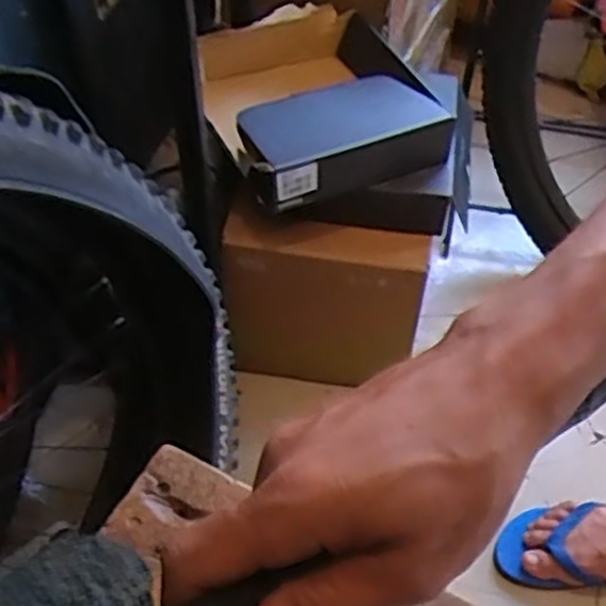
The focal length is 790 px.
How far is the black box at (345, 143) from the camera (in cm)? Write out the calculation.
Endpoints: (247, 174), (456, 117)
Real size: about 24.2 cm
Size in the image = sqrt((456 - 247)^2 + (174 - 117)^2) = 217 px
Distance = focal length * real size / size in the image = 790 * 24.2 / 217 = 88.1 cm
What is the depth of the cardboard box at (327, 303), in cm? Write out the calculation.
Endpoints: (222, 276), (420, 315)
Real size: about 25.3 cm
Size in the image = sqrt((420 - 222)^2 + (315 - 276)^2) = 202 px
Distance = focal length * real size / size in the image = 790 * 25.3 / 202 = 98.9 cm
